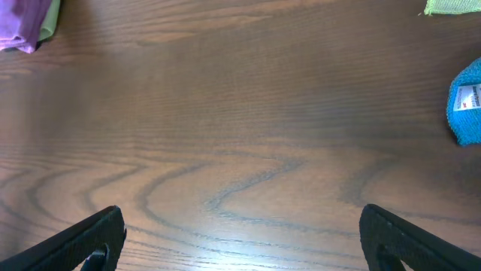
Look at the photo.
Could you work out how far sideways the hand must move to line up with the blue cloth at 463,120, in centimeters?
Right 18.9 centimeters

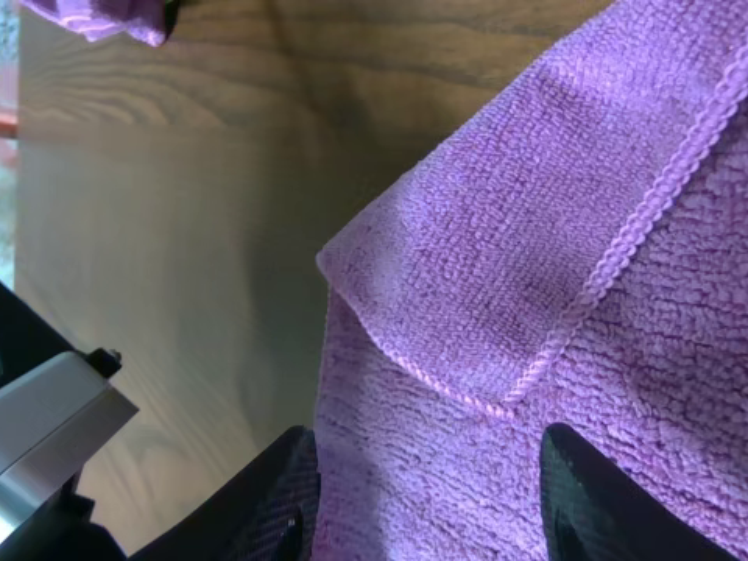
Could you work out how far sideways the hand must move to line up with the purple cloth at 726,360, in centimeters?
Right 6.0 centimeters

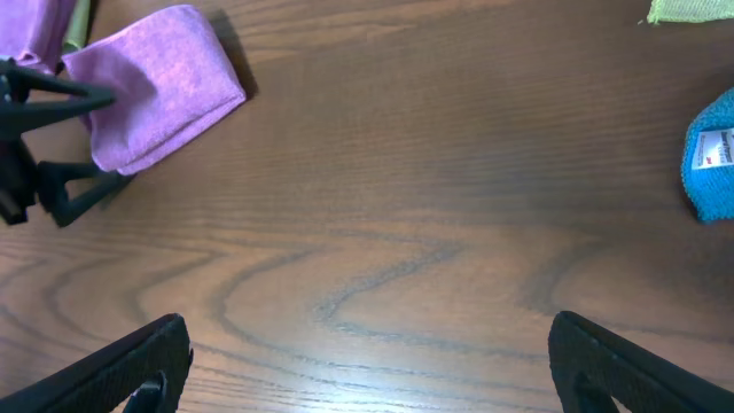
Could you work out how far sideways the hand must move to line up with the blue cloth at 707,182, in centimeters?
Right 18.9 centimeters

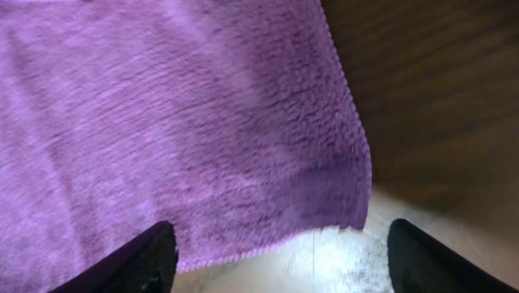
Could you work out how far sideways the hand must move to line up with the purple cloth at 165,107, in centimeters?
Left 4.7 centimeters

